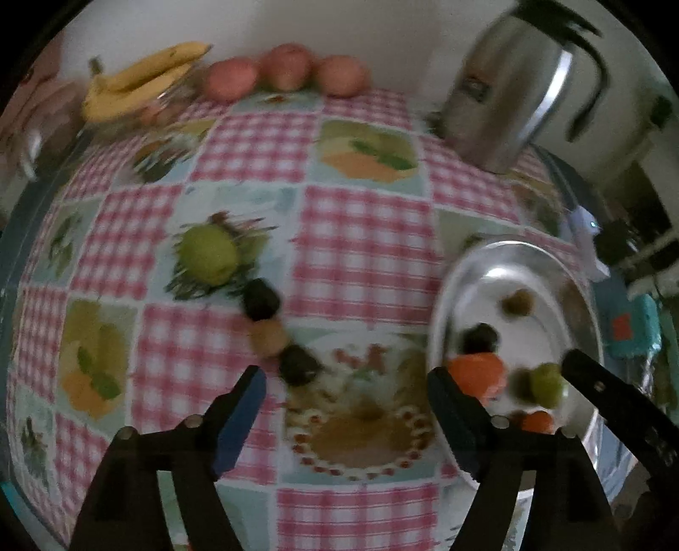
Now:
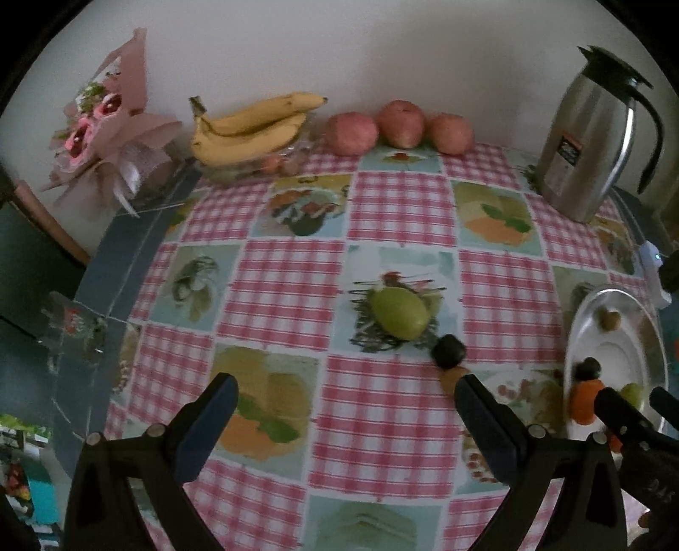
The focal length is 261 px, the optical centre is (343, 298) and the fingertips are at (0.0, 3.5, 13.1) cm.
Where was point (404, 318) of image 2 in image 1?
[202, 258]
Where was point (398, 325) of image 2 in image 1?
[200, 267]
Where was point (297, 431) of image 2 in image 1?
[118, 387]
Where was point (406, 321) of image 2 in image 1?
[204, 262]
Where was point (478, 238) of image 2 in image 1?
[337, 173]
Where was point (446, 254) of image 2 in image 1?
[288, 190]
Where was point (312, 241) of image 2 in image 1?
[157, 187]
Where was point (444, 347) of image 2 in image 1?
[251, 294]
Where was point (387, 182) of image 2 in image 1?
[249, 122]
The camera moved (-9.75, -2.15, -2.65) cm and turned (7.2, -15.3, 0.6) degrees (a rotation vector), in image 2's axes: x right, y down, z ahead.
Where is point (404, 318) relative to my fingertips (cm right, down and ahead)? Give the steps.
In image 1: (202, 258)
Lens distortion: too large to triangulate
Depth: about 20.2 cm
Right of the camera = (x - centre x) * depth / focal length = (404 - 343) * 20.2 / 261 = 4.7 cm
Down from the camera = (y - centre y) * depth / focal length = (318 - 298) * 20.2 / 261 = 1.5 cm
From the fingertips = (right, down, depth) - fingertips = (4.7, 1.5, 20.2) - (0.0, 3.5, 13.1) = (4.7, -2.0, 7.1) cm
Would closing now pinch that exact spot? no
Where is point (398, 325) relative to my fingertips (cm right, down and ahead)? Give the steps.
In image 1: (200, 267)
Lens distortion: too large to triangulate
Depth: about 20.3 cm
Right of the camera = (x - centre x) * depth / focal length = (398 - 343) * 20.3 / 261 = 4.3 cm
Down from the camera = (y - centre y) * depth / focal length = (325 - 298) * 20.3 / 261 = 2.1 cm
From the fingertips = (right, down, depth) - fingertips = (4.3, 2.1, 20.3) - (0.0, 3.5, 13.1) = (4.3, -1.4, 7.2) cm
Would closing now pinch that exact spot? no
